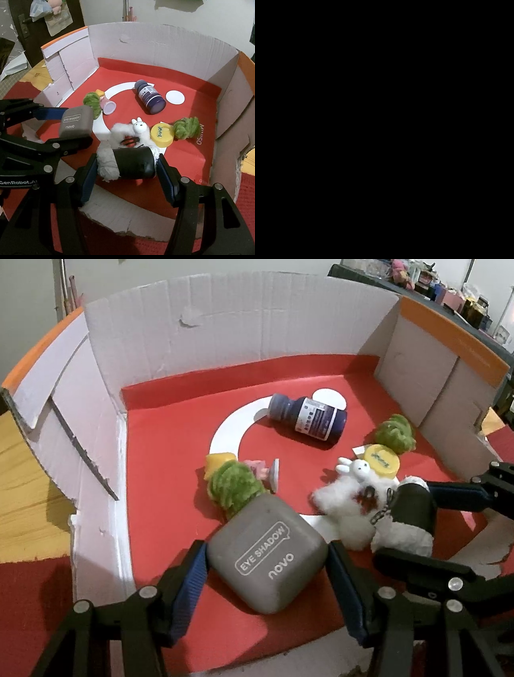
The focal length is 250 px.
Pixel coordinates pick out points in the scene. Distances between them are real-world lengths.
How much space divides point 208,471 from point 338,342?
17.5cm

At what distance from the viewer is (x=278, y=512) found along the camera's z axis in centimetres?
11.5

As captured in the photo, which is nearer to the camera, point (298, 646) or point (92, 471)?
point (298, 646)

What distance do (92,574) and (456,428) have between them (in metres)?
0.274

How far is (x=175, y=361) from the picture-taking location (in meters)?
0.175

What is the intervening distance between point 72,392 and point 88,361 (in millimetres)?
43

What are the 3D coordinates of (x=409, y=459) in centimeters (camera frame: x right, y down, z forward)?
(12.7, -0.9, 17.6)

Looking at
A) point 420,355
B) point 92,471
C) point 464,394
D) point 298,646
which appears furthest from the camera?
point 420,355

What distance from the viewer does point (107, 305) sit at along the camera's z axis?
116mm

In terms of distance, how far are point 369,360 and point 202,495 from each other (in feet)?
0.709

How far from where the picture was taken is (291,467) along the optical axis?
0.554ft

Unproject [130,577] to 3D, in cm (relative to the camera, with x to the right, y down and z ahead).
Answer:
(-7.3, 6.1, 11.6)

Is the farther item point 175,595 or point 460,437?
point 460,437

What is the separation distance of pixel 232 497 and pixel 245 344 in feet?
0.431

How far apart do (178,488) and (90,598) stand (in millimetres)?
91

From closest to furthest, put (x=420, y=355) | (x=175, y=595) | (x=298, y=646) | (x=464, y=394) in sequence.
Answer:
(x=175, y=595)
(x=298, y=646)
(x=464, y=394)
(x=420, y=355)

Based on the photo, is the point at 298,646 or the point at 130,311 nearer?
the point at 298,646

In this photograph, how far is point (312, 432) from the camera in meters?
0.174

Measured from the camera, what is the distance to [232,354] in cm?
18.8

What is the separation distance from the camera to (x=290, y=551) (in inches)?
4.07

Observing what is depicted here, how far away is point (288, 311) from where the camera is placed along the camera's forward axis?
171mm

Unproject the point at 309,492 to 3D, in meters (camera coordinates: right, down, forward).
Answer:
(0.035, 0.016, 0.157)

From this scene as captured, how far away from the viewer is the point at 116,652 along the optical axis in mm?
70
